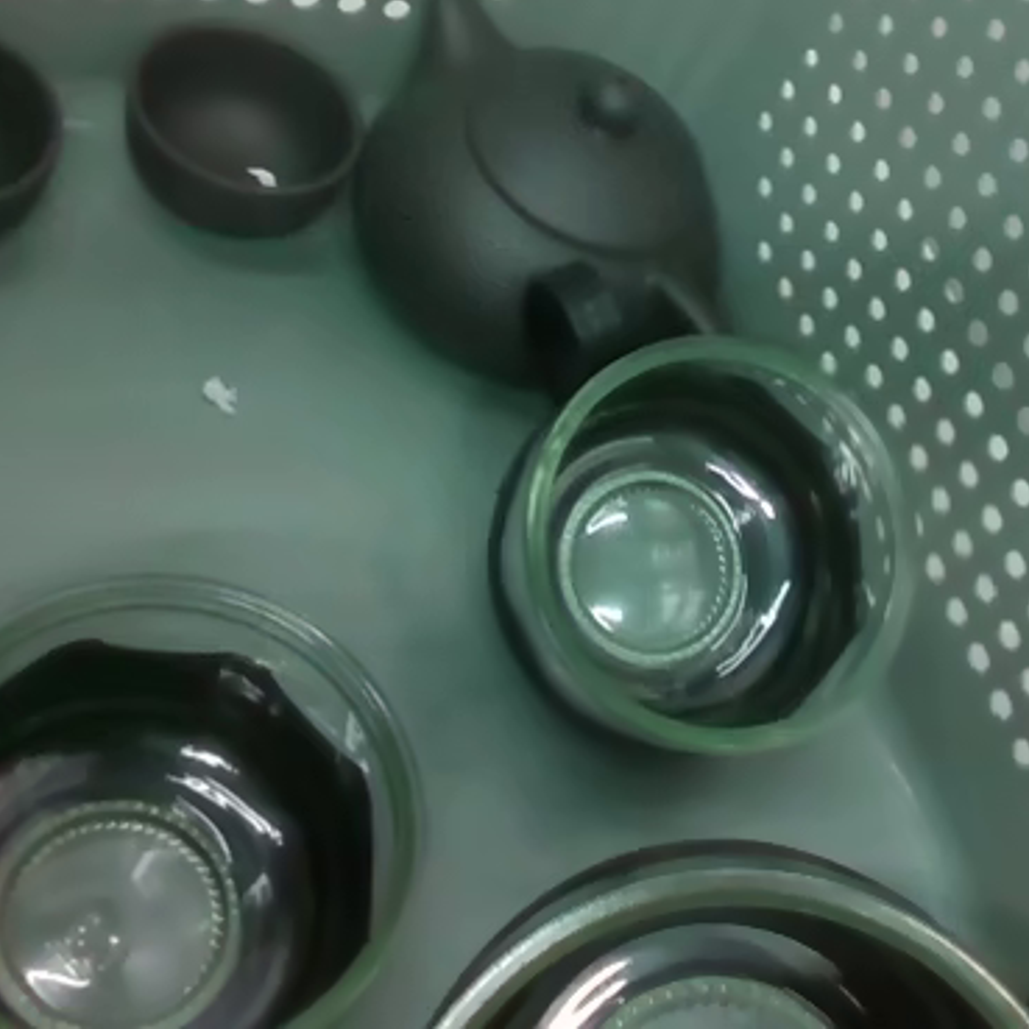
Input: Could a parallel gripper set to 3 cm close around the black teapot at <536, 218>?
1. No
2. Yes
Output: 1
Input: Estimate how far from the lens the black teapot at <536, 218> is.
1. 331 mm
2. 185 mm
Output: 1
